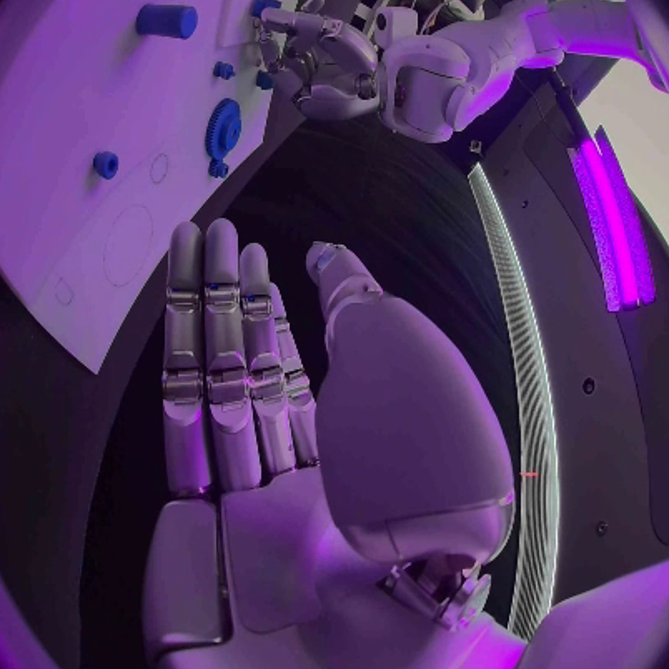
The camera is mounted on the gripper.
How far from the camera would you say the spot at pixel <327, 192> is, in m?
1.03 metres.

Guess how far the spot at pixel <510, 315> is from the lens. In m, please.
1.35 metres.

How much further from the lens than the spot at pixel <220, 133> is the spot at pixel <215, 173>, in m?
0.04 metres.

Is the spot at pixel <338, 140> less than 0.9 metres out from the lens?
No.

